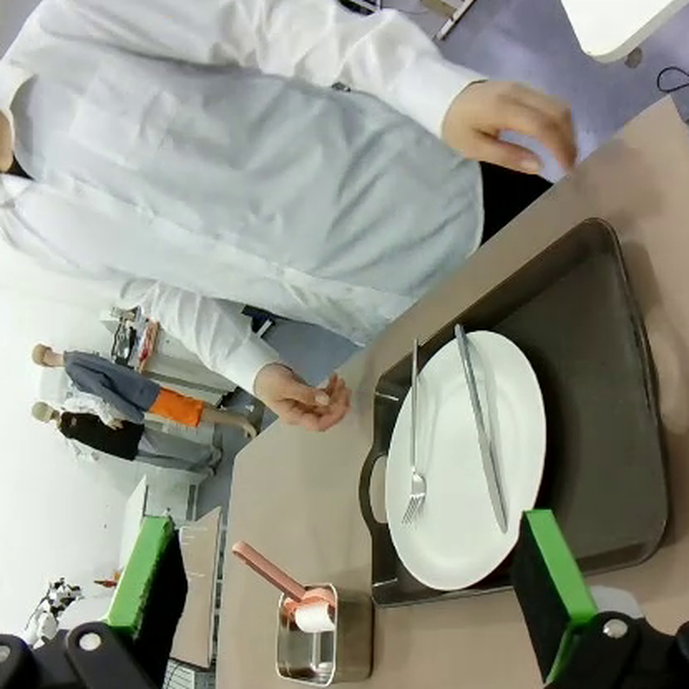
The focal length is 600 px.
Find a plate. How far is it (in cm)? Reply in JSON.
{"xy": [455, 543], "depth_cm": 56.2}
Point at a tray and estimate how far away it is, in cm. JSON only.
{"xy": [566, 309], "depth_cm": 52.1}
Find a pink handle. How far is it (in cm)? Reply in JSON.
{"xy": [294, 591], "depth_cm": 72.5}
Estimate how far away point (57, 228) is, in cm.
67.5
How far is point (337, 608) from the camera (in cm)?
66.1
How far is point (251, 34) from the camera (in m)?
0.563
